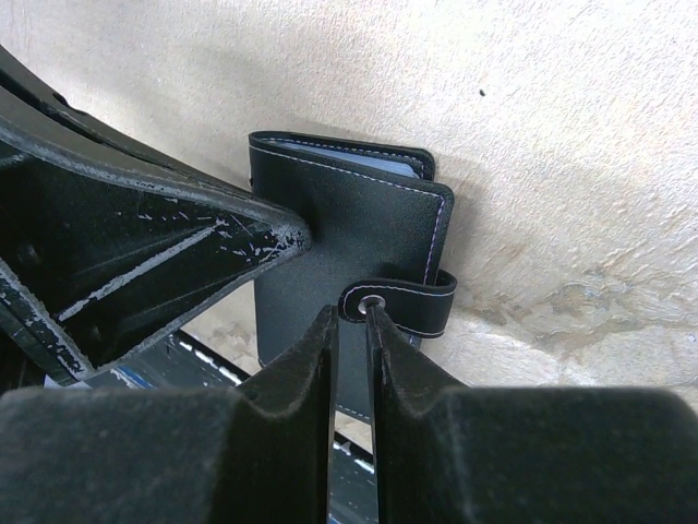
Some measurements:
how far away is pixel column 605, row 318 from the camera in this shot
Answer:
0.136 meters
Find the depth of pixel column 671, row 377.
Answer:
0.133 meters
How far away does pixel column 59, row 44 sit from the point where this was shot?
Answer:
0.209 meters
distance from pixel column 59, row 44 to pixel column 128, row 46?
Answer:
0.052 meters
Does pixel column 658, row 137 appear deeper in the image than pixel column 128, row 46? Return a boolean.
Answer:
false
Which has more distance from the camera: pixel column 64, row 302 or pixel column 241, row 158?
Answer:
pixel column 241, row 158
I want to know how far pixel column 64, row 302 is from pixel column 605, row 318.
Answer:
0.159 meters
